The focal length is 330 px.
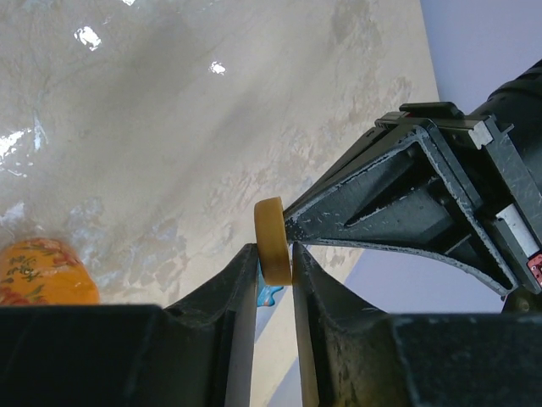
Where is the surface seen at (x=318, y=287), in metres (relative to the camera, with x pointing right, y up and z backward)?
(0.011, -0.022, -0.093)

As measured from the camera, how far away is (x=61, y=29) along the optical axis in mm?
237

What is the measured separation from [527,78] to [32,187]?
336 millimetres

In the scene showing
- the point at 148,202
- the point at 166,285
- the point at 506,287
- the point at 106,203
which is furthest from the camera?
the point at 166,285

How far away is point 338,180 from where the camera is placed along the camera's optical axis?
0.517ft

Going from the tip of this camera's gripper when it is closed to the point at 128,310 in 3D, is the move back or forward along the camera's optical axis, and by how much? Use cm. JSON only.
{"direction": "back", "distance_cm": 11.6}

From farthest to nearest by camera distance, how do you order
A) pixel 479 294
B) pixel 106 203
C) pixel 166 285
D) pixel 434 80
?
1. pixel 434 80
2. pixel 479 294
3. pixel 166 285
4. pixel 106 203

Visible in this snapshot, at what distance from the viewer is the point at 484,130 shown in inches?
4.94

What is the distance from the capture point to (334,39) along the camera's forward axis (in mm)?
423

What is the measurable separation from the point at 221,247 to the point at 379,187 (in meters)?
0.292

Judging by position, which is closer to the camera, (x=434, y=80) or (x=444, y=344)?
(x=444, y=344)

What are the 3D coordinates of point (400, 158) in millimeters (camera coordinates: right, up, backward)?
(57, 23, -156)

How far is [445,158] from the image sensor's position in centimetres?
14.3

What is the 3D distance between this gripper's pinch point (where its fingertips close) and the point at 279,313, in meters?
0.449

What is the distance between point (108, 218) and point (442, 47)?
626 millimetres

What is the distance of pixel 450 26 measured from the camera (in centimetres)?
56.2

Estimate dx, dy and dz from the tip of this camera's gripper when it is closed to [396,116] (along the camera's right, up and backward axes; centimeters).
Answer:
(6.4, 6.6, -2.6)

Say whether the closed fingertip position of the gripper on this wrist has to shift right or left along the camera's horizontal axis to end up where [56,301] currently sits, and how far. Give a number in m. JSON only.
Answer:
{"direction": "left", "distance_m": 0.145}

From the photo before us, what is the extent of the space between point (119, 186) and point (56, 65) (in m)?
0.108

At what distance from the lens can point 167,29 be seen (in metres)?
0.284

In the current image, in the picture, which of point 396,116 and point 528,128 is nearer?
point 528,128

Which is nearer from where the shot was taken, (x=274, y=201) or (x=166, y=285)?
(x=274, y=201)

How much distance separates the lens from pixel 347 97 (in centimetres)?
48.1

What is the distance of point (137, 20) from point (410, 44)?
0.446 meters

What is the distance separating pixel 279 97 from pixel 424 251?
0.286m

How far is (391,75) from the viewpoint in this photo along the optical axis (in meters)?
0.538

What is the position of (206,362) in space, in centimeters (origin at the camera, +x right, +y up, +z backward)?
(-1.1, -2.4, -5.2)
